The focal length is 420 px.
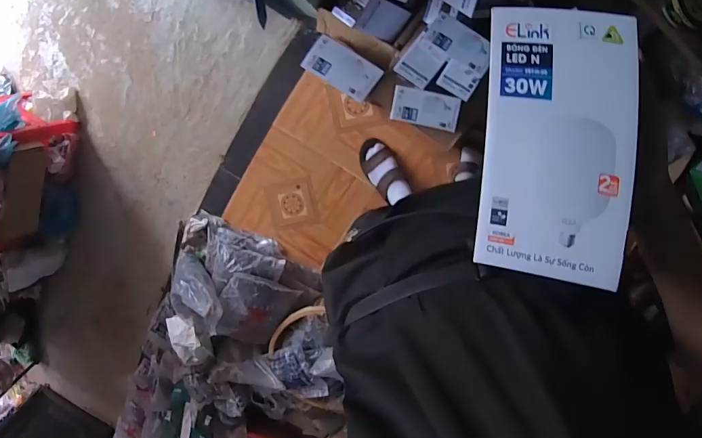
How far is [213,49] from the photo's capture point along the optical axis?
1.28 metres

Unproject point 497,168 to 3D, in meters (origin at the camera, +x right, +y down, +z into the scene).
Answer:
(0.095, -0.036, 0.262)

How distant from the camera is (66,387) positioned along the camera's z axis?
1.76 m

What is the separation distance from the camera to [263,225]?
4.549 ft

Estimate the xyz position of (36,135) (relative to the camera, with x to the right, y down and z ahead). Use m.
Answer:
(-1.070, -0.348, 1.113)

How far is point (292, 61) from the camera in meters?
1.25

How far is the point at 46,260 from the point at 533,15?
1.83 metres

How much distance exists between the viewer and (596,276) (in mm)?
229

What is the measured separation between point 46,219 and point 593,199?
66.53 inches

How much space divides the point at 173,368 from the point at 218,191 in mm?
684

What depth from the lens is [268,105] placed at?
129.6 centimetres

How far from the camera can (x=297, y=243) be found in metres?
1.38

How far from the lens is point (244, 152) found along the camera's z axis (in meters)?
1.34

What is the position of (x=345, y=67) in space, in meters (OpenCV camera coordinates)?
(-0.015, -0.371, 0.961)

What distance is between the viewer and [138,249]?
156.5 cm
